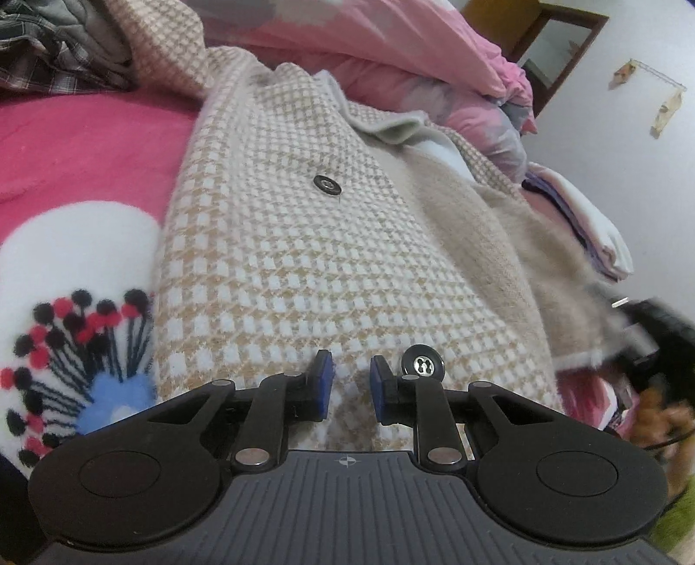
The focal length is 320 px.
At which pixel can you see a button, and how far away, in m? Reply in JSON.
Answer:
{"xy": [420, 365], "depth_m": 0.157}

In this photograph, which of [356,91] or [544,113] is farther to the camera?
[544,113]

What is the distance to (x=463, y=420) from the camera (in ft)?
0.305

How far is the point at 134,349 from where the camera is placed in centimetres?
11.1

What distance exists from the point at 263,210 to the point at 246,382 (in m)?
0.118

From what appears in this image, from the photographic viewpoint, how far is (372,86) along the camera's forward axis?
60.4 centimetres

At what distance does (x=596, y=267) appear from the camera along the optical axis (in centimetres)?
50.8

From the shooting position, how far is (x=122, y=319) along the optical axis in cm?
11.5

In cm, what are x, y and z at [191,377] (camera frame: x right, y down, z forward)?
(-5.6, 3.3, 10.5)

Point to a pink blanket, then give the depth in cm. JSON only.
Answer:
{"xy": [87, 144], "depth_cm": 16.3}

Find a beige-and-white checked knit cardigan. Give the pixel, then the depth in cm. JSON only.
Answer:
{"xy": [304, 243], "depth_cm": 19.0}

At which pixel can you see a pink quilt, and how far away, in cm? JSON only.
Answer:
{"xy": [390, 39], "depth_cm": 48.1}

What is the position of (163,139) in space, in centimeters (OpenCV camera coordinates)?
(-14.8, -11.7, 21.1)

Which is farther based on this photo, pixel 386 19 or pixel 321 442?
pixel 386 19

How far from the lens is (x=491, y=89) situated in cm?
68.1

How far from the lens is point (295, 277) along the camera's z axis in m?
0.164

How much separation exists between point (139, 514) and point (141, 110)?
0.323 meters

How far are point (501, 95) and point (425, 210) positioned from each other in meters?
0.698

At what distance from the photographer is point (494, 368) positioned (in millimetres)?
177

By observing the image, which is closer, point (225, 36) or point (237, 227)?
point (237, 227)

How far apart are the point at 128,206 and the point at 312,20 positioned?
18.94 inches
